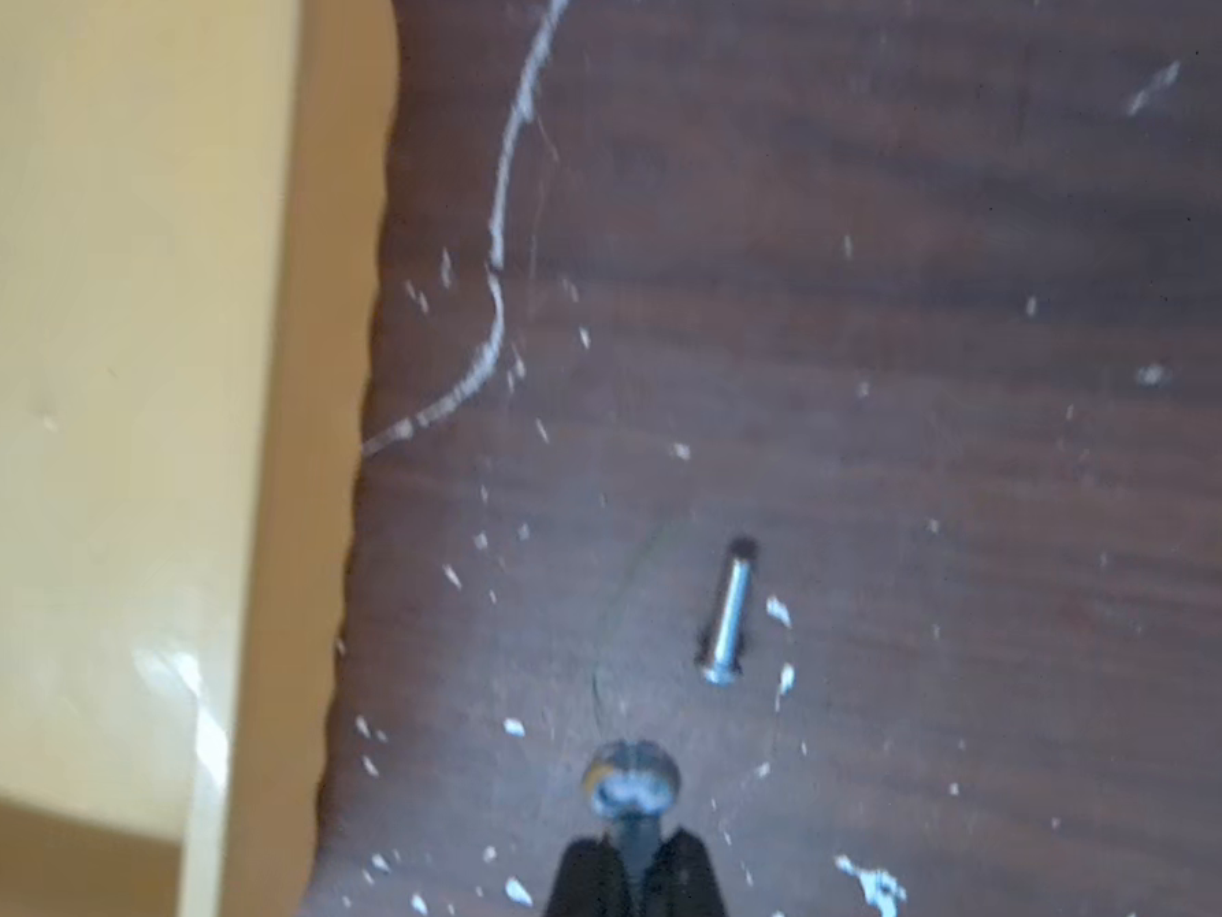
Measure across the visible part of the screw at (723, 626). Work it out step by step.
Physical size ≈ 2.8 cm
Opposite edges: (715, 685), (735, 540)
Apparent size = √((735 - 715)² + (685 - 540)²) = 146 px
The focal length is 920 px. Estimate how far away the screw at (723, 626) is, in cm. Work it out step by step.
Distance from the camera = focal length × physical size / apparent size = 920 × 2.8 / 146 = 17.6 cm
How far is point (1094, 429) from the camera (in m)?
0.171
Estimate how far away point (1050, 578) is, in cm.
17.6
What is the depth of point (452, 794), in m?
0.197
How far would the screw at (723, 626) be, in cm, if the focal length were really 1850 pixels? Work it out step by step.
Distance from the camera = focal length × physical size / apparent size = 1850 × 2.8 / 146 = 35.5 cm
